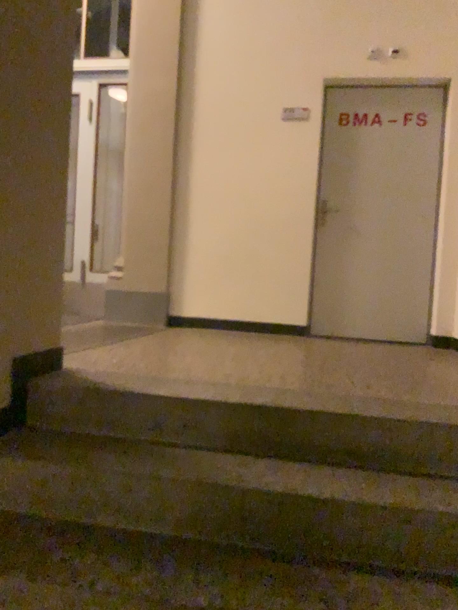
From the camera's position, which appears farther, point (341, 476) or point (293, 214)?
point (293, 214)

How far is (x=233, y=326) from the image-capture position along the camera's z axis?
13.8 ft

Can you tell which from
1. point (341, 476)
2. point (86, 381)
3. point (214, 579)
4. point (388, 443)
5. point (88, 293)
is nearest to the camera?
point (214, 579)

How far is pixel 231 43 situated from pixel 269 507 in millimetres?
3787

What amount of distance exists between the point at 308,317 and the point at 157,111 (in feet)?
6.72

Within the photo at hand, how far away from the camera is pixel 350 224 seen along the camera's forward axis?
4.10m

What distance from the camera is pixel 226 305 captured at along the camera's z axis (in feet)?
13.7

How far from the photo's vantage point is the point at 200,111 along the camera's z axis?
418cm

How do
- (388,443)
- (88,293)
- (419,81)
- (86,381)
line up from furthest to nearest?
(88,293)
(419,81)
(86,381)
(388,443)

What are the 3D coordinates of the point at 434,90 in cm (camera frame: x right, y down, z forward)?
(158, -159, 394)

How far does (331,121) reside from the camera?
13.5 ft

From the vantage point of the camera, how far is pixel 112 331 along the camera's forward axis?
359cm

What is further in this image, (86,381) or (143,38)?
(143,38)

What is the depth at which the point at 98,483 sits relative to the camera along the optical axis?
1472 mm

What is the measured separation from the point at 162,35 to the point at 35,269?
10.00ft

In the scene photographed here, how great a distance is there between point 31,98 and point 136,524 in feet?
4.62

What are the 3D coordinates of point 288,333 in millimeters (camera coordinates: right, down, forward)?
(487, 284, 4129)

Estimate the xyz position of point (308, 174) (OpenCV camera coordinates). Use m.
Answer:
(0.63, -0.98, 4.04)

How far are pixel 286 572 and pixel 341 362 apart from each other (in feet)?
4.83

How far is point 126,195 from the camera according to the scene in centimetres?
420

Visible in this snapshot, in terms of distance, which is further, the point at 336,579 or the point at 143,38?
the point at 143,38

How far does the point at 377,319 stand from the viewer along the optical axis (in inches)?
160

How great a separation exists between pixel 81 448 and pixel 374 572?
0.90m
